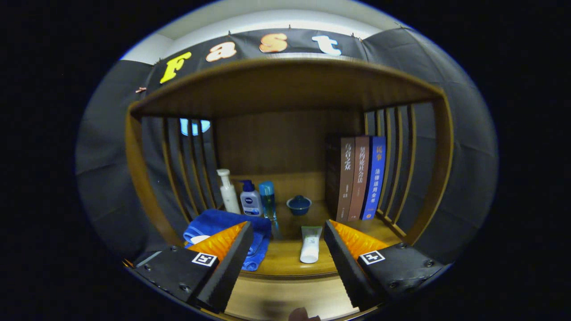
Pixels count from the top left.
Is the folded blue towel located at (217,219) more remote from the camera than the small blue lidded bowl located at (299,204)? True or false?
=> False
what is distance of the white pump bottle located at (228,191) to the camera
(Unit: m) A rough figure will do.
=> 0.38 m
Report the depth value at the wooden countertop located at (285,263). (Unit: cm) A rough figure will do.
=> 24 cm
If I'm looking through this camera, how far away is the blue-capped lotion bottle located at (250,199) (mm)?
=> 410 mm
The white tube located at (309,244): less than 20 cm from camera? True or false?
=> False
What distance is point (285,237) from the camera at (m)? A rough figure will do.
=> 0.33 m
